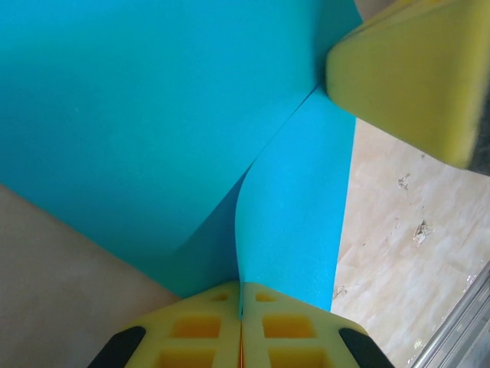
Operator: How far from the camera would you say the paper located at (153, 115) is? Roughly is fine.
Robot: around 7 cm
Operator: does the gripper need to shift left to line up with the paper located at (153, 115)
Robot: yes
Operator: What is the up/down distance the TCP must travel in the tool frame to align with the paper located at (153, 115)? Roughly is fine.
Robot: 6 cm up
